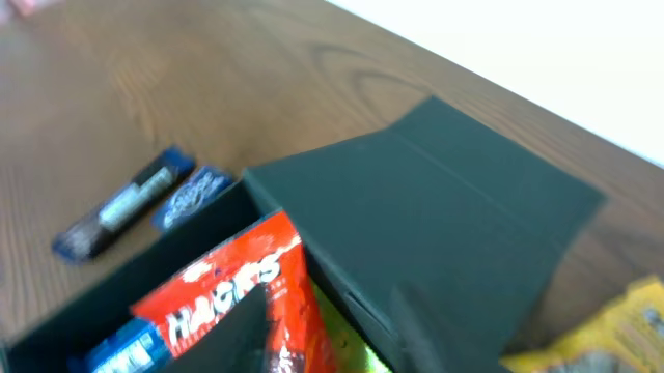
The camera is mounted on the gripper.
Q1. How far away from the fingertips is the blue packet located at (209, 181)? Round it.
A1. Roughly 26 cm.

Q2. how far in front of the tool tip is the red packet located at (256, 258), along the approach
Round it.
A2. Roughly 11 cm.

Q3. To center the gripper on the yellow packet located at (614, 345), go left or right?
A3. Right.

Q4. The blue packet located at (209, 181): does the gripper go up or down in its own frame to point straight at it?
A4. Down.

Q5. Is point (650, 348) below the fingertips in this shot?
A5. Yep.

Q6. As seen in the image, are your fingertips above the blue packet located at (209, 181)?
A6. Nope.

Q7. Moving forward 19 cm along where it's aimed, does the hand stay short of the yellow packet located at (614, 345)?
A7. Nope.

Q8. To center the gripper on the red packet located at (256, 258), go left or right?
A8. Left.

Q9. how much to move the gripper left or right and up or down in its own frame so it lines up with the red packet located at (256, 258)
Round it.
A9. 5 cm left, 6 cm down.

